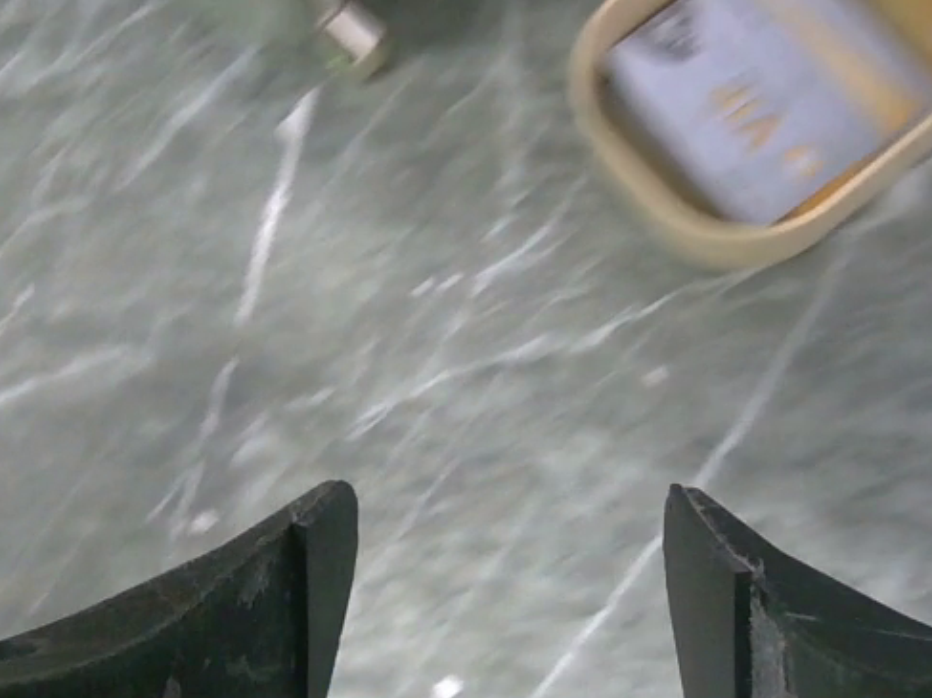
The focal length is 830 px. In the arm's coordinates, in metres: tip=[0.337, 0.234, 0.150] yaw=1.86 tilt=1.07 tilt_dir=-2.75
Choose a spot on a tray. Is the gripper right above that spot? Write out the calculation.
Tray: at (710, 249)
Where the gripper would land: (599, 532)
Gap right in the picture ≈ 0.041 m
Gap up in the picture ≈ 0.089 m
Picture right, in the arm's axes = (cos(yaw), sin(yaw)) = (cos(1.86), sin(1.86)) = (-0.285, 0.958)
Picture up, in the arm's axes = (-sin(yaw), cos(yaw)) = (-0.958, -0.285)
Move = gap right × picture right + gap up × picture up = 0.041 × (-0.285, 0.958) + 0.089 × (-0.958, -0.285) = (-0.097, 0.014) m
Target = tip + move = (0.337, 0.234) + (-0.097, 0.014) = (0.240, 0.248) m
Length of the move = √((-0.097)² + 0.014²) = 0.098 m
Lined up (within 0.02 m)? 0.098 ≥ 0.02, so no
